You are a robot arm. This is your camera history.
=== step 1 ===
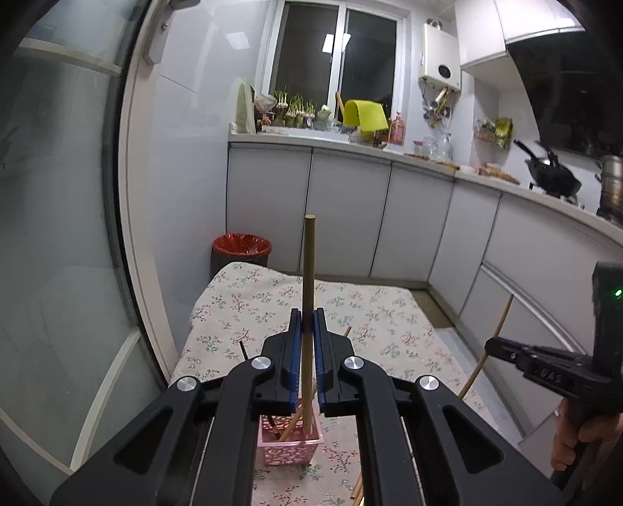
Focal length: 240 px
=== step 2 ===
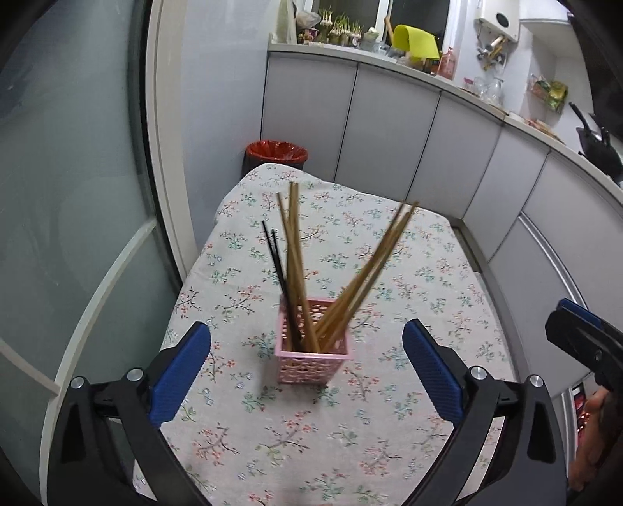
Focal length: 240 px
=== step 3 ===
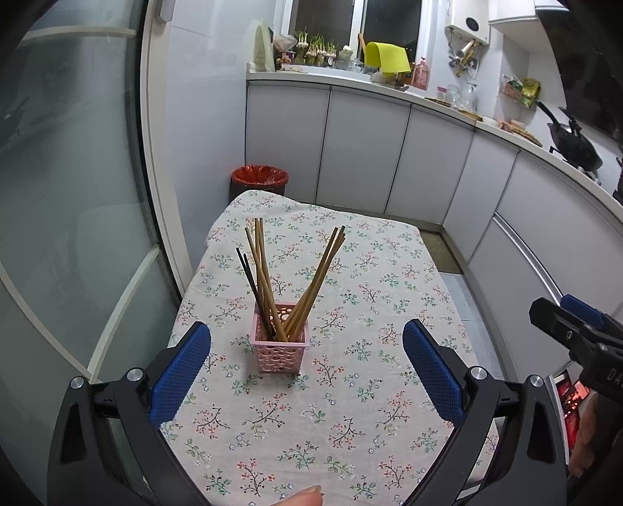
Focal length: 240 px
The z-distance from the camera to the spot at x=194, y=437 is 244 millimeters.
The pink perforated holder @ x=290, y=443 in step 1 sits 209 millimeters from the camera.
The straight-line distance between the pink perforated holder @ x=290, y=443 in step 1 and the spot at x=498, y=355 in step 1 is 237 millimeters.
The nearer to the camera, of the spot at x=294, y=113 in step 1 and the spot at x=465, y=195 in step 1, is the spot at x=465, y=195 in step 1.
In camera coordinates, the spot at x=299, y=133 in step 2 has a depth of 1030 millimeters.
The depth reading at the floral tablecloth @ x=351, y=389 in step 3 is 344 millimeters.
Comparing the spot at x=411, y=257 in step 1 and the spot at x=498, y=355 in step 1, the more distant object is the spot at x=411, y=257 in step 1.
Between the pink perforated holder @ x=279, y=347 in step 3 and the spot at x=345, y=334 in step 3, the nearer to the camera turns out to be the pink perforated holder @ x=279, y=347 in step 3.
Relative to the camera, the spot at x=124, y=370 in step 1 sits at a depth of 234 millimeters.
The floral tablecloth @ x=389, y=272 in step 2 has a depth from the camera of 459 millimeters.
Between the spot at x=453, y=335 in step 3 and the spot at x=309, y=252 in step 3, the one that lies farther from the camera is the spot at x=309, y=252 in step 3.
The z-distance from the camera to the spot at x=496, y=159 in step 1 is 1213 millimeters.
